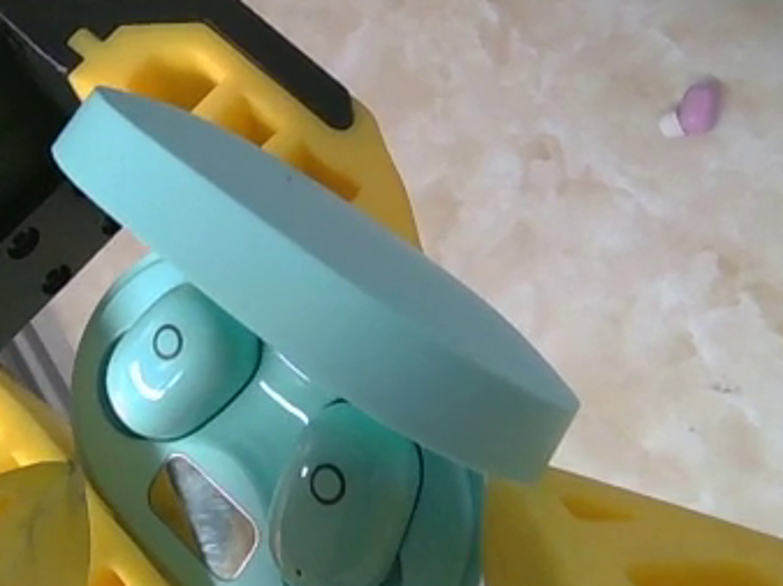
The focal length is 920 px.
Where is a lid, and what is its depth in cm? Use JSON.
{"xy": [334, 290], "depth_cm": 7.3}
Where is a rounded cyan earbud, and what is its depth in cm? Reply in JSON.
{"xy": [174, 371], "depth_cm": 10.8}
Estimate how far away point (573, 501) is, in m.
0.080
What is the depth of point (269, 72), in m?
0.126
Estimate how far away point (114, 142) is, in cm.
8.5
